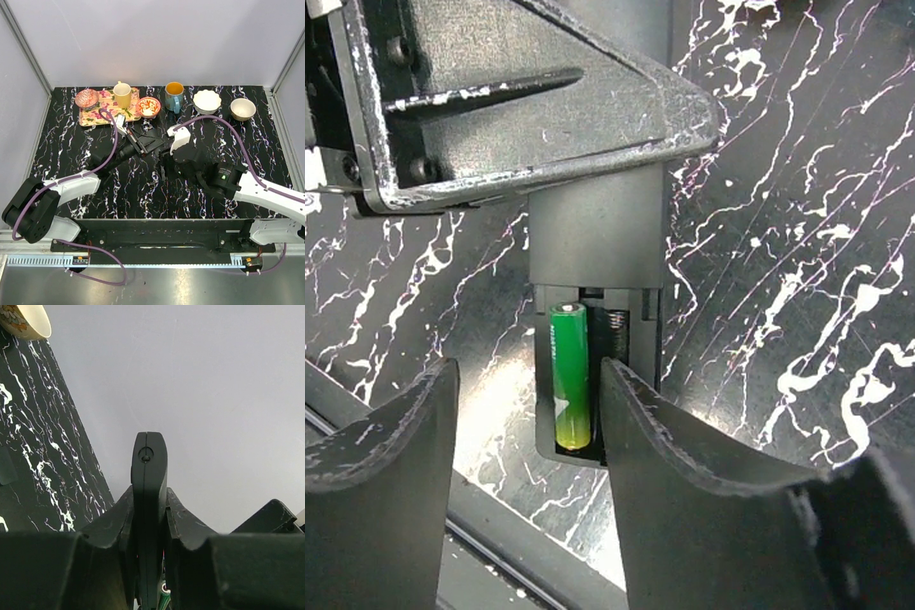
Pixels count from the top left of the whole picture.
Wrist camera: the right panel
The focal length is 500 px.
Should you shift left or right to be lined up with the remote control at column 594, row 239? right
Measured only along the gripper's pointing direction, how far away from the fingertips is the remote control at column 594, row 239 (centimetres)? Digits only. 2.0
